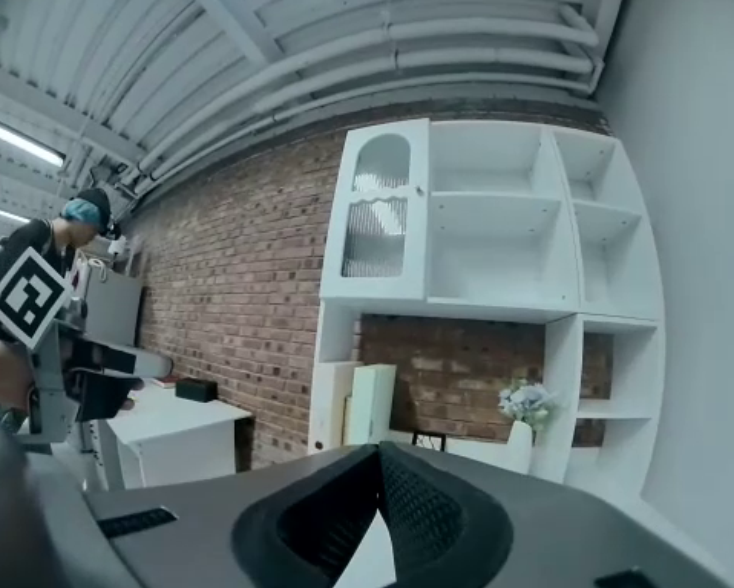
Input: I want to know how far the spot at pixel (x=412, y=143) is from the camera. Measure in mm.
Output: 701 mm.
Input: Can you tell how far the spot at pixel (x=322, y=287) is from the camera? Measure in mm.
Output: Around 674 mm.
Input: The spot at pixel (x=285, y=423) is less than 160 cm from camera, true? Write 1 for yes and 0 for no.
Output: 1
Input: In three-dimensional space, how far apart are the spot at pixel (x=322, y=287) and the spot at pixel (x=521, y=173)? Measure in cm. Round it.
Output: Best guess: 91 cm.
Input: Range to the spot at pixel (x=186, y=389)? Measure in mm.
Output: About 1011 mm.
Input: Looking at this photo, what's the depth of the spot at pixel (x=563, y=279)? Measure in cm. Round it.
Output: That's 53 cm.
